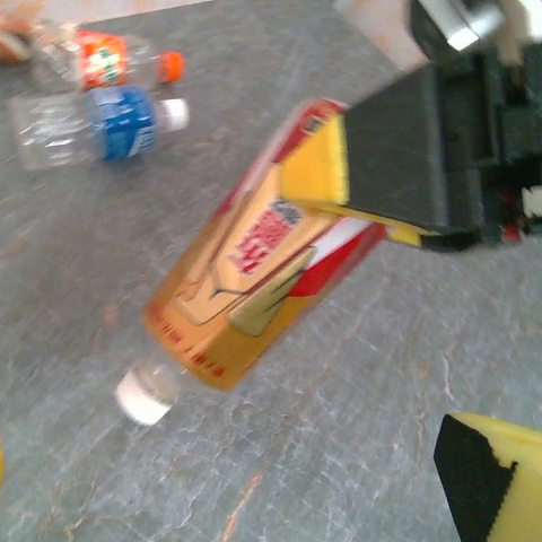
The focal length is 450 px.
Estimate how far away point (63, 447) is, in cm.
30.7
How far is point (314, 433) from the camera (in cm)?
35.4
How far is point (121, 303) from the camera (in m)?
0.369
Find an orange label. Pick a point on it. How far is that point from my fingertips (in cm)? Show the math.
Where the fingertips would meet: at (217, 436), depth ≈ 9.4 cm
Orange label: at (102, 50), depth ≈ 43.2 cm
Ahead = object depth − fingertip depth = 43.2 − 9.4 = 33.8 cm
Right of the fingertips ≈ -10.8 cm
Down from the fingertips ≈ -25.2 cm
Straight-line distance = √(ahead² + right² + down²) = √(33.8² + (-10.8)² + (-25.2)²) = 43.5 cm
